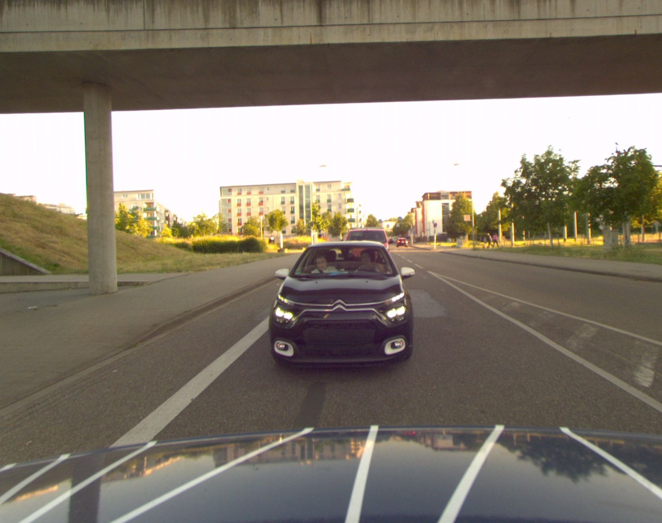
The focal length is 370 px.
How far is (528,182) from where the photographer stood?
26.5 m

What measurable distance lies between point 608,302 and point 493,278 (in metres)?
4.98

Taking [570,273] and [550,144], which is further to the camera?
[550,144]

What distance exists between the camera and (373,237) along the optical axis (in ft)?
52.5

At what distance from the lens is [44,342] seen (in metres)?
6.44

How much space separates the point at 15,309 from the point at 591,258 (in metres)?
22.9

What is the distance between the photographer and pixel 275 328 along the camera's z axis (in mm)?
4238

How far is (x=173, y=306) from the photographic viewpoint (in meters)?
9.11

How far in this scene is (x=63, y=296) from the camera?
11717 millimetres

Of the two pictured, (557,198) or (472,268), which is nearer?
(472,268)

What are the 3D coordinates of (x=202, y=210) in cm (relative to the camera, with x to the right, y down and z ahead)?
(-2367, -1001, 7376)

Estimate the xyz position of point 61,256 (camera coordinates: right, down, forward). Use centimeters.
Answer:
(-1216, -28, 1877)

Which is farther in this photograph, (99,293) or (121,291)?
(121,291)

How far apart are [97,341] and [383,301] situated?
4833 millimetres

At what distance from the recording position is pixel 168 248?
102 ft

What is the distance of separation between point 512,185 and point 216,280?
23.5 meters

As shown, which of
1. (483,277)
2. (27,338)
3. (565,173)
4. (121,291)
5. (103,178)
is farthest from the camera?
(565,173)

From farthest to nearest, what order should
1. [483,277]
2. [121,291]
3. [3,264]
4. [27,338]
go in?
[3,264] > [483,277] > [121,291] > [27,338]

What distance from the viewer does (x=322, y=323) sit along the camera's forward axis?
3.99m

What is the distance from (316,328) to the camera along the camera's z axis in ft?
12.8

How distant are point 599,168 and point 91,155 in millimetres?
21975

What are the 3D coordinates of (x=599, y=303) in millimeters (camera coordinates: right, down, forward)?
(6352, 986, 8024)

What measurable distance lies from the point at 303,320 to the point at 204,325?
405 centimetres
